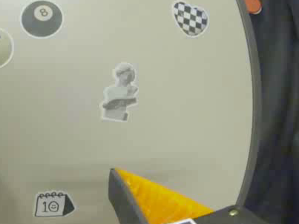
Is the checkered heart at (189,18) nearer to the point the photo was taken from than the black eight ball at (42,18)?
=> Nope
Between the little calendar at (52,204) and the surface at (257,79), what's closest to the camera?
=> The little calendar at (52,204)
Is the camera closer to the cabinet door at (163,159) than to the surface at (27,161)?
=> Nope
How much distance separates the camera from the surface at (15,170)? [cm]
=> ~19.6 centimetres
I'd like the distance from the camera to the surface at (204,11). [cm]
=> ~25.8 centimetres
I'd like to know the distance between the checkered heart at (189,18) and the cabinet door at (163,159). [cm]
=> ~16.9 centimetres
